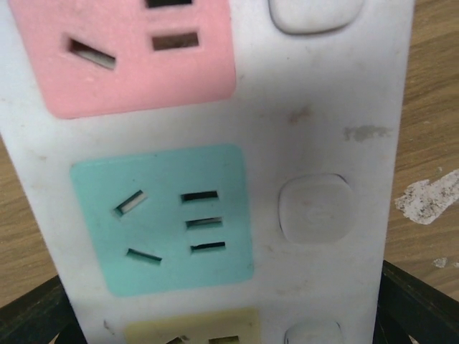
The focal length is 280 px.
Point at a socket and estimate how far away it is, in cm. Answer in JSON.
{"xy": [315, 129], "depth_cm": 5.3}
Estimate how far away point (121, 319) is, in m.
0.07
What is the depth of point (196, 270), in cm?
6.4
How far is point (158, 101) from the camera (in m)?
0.05
